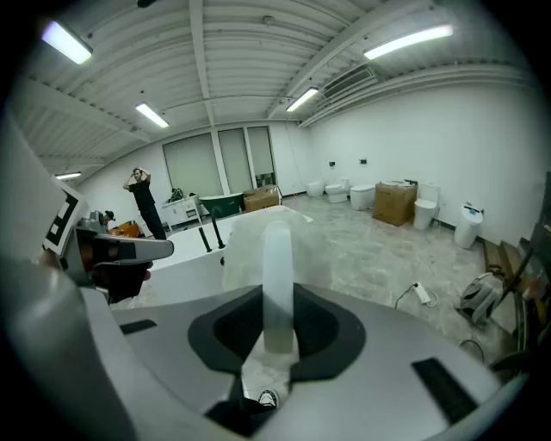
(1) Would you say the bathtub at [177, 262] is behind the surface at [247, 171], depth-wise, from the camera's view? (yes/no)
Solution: No
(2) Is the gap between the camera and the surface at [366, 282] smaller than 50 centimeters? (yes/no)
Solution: No
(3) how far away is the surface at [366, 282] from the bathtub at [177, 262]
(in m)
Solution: 1.590
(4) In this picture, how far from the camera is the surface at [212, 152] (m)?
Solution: 3.488
